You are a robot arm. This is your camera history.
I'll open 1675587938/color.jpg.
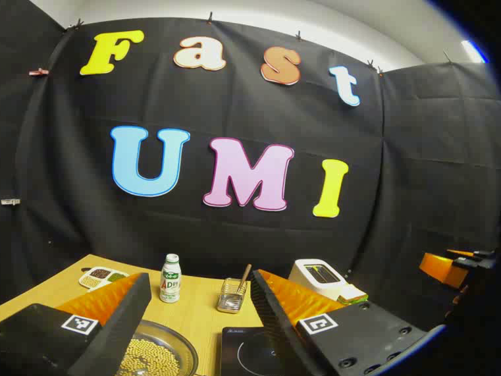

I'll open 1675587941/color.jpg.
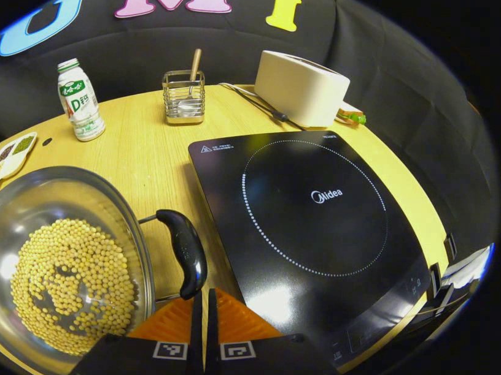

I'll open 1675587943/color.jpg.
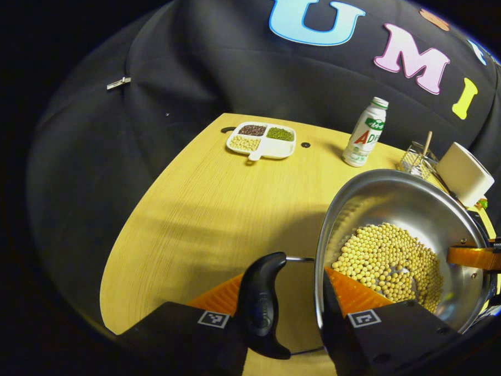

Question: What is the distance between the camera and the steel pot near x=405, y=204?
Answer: Around 0.170 m.

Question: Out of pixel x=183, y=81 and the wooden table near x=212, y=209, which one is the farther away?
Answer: Pixel x=183, y=81.

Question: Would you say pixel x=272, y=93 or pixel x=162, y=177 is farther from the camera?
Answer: Pixel x=272, y=93.

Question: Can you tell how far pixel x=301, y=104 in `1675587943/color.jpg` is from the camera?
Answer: Around 0.545 m.

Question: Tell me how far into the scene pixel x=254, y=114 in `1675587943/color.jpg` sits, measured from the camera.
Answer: Around 0.592 m.

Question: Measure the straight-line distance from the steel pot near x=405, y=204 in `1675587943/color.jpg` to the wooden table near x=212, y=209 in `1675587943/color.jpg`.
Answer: Around 0.293 m.

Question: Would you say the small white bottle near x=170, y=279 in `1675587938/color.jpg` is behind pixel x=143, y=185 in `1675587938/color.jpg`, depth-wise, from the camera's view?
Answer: Nope.

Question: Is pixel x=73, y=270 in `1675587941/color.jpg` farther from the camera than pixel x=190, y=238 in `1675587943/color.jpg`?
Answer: Nope.

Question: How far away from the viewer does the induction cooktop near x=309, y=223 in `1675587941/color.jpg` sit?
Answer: Around 0.187 m.

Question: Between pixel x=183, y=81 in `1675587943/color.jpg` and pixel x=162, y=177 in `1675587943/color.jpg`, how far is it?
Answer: Around 0.439 m.

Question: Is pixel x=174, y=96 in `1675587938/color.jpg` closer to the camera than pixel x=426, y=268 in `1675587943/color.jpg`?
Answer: Nope.

